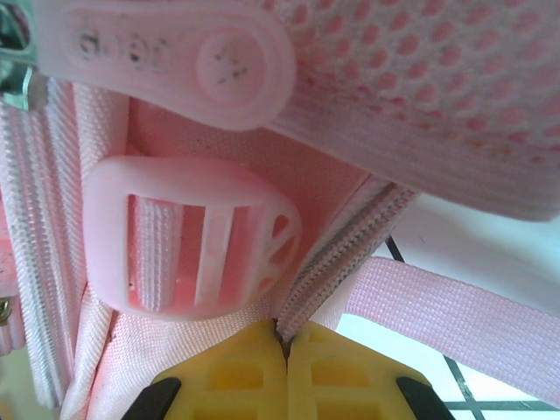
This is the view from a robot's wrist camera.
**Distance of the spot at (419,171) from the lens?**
6.8 cm

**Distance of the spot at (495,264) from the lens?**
13.4 cm

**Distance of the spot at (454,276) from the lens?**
14.5 cm

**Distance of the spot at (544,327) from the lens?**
12.3 cm

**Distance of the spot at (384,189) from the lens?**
7.5 cm

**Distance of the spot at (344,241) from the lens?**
8.0 cm

